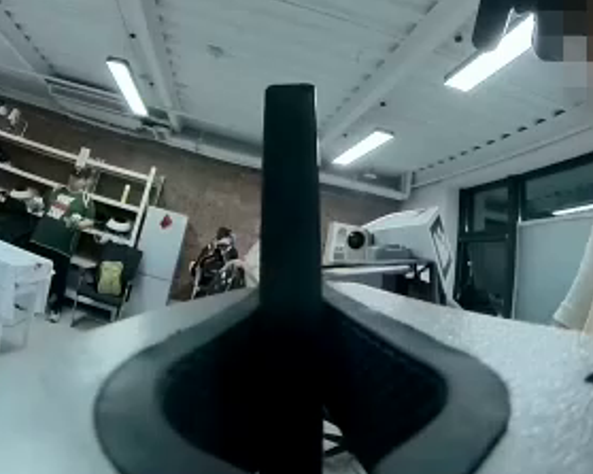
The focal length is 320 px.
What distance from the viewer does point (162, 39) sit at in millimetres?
2376

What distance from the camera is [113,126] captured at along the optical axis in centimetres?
428.3

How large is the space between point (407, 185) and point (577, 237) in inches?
102.72

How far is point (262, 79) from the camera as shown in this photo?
291.3cm

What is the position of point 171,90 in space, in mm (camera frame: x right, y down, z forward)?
(-1442, -1600, 3253)

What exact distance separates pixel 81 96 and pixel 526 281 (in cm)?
607.5

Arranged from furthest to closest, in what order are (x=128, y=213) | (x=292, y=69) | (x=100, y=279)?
(x=128, y=213) > (x=100, y=279) > (x=292, y=69)

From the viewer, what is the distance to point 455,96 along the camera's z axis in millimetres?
2581

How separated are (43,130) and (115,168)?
1.49 meters

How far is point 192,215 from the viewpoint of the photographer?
4.71m

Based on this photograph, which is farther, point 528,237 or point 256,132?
point 256,132

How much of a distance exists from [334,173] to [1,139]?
16.685 ft

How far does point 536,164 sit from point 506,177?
0.54 metres

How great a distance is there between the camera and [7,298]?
75.45 inches

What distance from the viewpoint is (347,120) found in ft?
10.21

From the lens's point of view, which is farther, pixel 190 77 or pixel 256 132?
pixel 256 132

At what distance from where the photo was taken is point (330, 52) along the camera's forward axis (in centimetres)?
226.8

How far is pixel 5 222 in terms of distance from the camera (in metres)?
3.28

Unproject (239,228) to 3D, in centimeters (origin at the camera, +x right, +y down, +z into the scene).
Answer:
(-85.9, -11.1, 491.9)

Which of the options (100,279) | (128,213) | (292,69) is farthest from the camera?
(128,213)

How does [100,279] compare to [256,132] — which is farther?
[256,132]

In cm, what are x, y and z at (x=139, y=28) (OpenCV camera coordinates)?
(-126.4, -156.8, 202.3)

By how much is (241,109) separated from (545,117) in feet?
11.09
